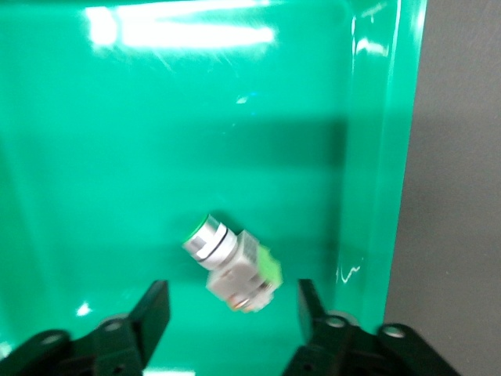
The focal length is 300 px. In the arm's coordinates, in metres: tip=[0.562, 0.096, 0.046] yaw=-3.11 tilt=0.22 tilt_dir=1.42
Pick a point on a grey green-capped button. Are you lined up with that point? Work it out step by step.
Grey green-capped button: pixel (231, 262)
Spot straight below the gripper: (236, 286)
Gap right in the image ≈ -0.004 m
Gap up in the image ≈ 0.015 m
Image right, in the arm's axes = (cos(yaw), sin(yaw)) = (cos(-3.11), sin(-3.11)) = (-1.000, -0.032)
Image up, in the arm's axes = (-sin(yaw), cos(yaw)) = (0.032, -1.000)
Move = gap right * image right + gap up * image up = -0.004 * (-1.000, -0.032) + 0.015 * (0.032, -1.000) = (0.004, -0.015) m
New position = tip + move = (0.562, 0.096) + (0.004, -0.015) = (0.566, 0.081) m
Length of the move = sqrt(0.004^2 + (-0.015)^2) = 0.016 m
Lined up (within 0.02 m)? 0.016 < 0.02, so yes
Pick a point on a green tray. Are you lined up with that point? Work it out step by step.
Green tray: pixel (95, 173)
Spot straight below the gripper: (236, 286)
Gap right in the image ≈ -0.093 m
Gap up in the image ≈ 0.063 m
Image right, in the arm's axes = (cos(yaw), sin(yaw)) = (cos(-3.11), sin(-3.11)) = (-1.000, -0.032)
Image up, in the arm's axes = (-sin(yaw), cos(yaw)) = (0.032, -1.000)
Move = gap right * image right + gap up * image up = -0.093 * (-1.000, -0.032) + 0.063 * (0.032, -1.000) = (0.095, -0.060) m
New position = tip + move = (0.562, 0.096) + (0.095, -0.060) = (0.657, 0.036) m
Length of the move = sqrt(0.095^2 + (-0.060)^2) = 0.112 m
Lined up (within 0.02 m)? 0.112 >= 0.02, so no
